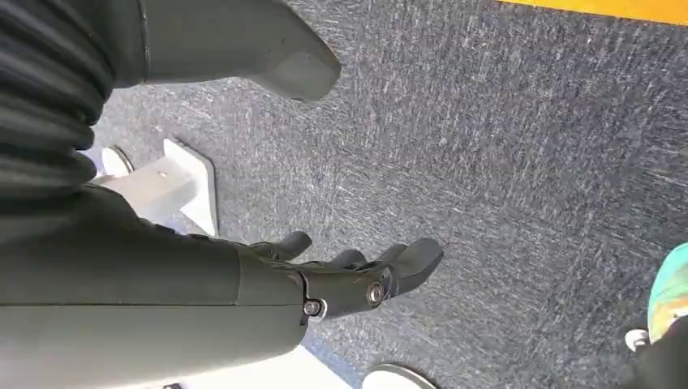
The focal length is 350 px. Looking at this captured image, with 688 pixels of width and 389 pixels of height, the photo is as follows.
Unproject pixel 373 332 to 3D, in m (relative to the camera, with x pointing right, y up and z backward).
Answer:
(0.082, -0.382, -0.986)

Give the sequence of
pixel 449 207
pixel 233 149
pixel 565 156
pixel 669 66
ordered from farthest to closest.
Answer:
1. pixel 233 149
2. pixel 449 207
3. pixel 565 156
4. pixel 669 66

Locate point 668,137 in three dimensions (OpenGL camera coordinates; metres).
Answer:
(0.419, 0.077, -0.449)

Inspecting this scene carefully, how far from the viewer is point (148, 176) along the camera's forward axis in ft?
3.909

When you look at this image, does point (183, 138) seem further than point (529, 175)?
Yes

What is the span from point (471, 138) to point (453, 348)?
1.661ft

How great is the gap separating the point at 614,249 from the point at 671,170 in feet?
0.457

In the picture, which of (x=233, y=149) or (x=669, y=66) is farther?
(x=233, y=149)

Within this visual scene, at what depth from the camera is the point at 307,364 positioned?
122.7 centimetres

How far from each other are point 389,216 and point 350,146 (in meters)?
0.179

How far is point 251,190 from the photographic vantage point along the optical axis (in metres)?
1.087

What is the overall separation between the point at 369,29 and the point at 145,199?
884 millimetres

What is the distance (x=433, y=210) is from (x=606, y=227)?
0.935 ft

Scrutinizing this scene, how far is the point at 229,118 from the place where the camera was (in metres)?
1.014

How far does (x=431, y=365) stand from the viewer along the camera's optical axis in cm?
89.2

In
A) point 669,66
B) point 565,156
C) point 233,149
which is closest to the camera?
point 669,66

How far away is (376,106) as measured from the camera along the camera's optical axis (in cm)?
69.6

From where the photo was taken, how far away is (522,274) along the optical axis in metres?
0.646

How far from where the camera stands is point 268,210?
1.065 m

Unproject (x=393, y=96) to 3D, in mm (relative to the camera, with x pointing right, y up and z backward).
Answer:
(92, 192, -666)

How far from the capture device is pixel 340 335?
1.094 meters

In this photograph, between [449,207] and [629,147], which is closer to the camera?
[629,147]

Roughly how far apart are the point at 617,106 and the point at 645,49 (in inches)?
2.84
